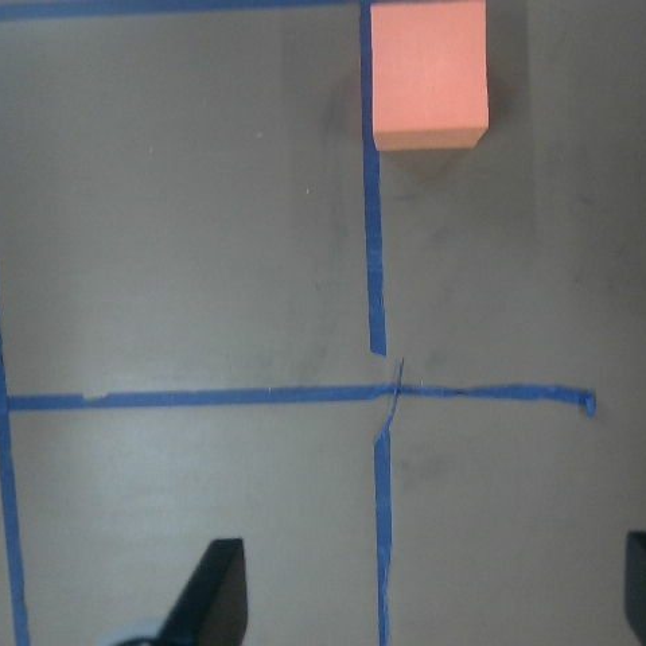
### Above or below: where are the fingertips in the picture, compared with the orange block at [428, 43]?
Below

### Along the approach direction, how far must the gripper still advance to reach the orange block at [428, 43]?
About 179 millimetres

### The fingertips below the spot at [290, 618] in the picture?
No

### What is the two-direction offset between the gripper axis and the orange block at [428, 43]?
Right: 9 millimetres and up: 184 millimetres

